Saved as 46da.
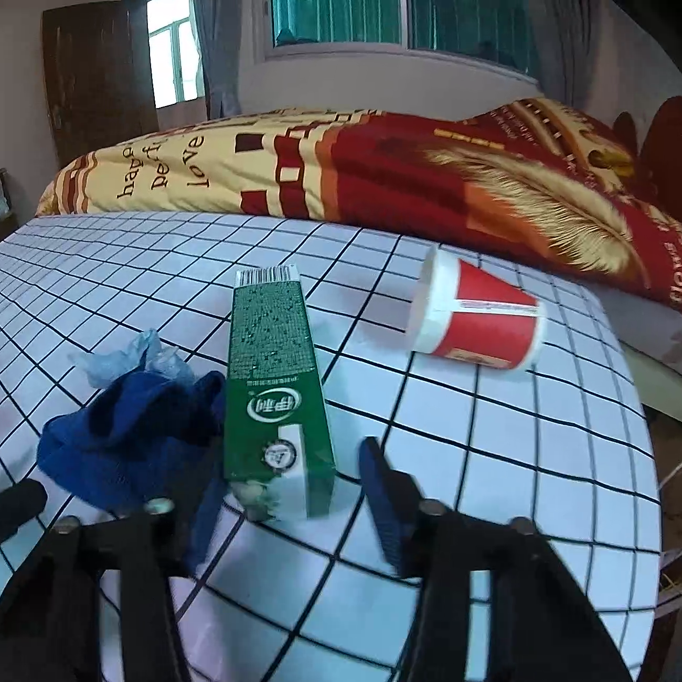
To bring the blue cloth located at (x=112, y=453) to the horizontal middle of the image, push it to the right.
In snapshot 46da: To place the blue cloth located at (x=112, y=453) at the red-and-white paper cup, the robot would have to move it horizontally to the right in the image.
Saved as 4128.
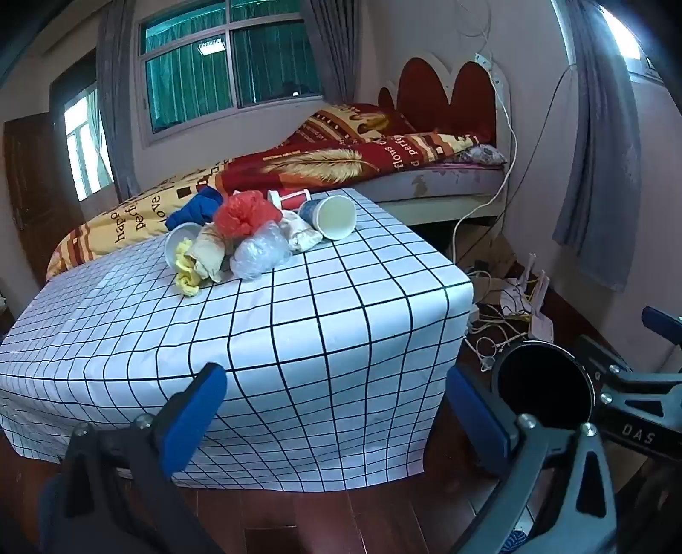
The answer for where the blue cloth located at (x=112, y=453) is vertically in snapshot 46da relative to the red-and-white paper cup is down.
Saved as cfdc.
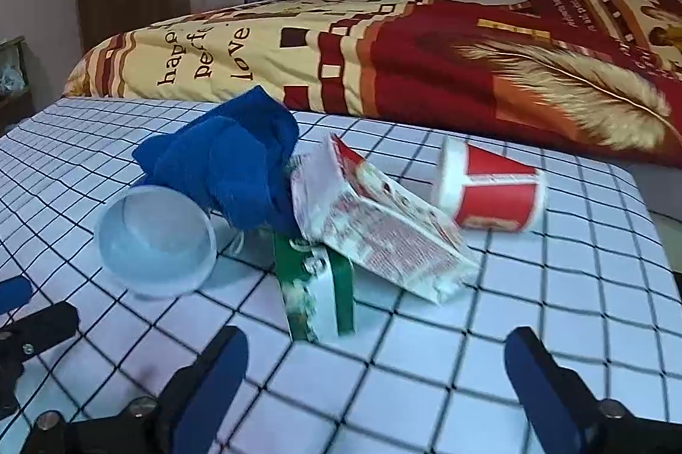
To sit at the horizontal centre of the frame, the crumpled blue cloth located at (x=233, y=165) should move right.
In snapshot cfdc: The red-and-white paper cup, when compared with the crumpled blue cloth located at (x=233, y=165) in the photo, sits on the right.
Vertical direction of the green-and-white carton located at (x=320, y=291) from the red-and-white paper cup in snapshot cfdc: down
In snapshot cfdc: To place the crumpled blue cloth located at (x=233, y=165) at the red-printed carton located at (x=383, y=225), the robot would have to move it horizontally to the right in the image.
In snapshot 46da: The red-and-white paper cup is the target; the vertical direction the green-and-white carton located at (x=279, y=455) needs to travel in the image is up.
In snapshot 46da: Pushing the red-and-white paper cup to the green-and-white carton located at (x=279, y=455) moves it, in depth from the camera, closer
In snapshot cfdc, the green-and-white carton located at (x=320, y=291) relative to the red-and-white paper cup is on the left.
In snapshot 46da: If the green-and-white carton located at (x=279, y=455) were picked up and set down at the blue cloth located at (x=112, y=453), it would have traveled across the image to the left.
